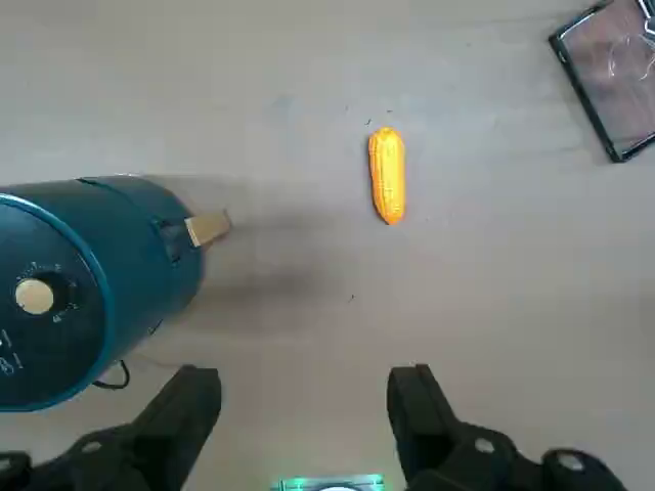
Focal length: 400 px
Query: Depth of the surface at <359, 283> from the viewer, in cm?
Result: About 61.5 centimeters from the camera.
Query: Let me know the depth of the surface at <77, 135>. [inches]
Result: Close to 22.5 inches.
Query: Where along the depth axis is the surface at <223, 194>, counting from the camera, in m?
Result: Somewhere near 0.589 meters.
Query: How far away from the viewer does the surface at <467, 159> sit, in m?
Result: 0.577 meters or so.
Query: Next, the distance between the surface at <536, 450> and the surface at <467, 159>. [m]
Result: Approximately 0.513 meters.
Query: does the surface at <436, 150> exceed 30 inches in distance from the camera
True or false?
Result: false
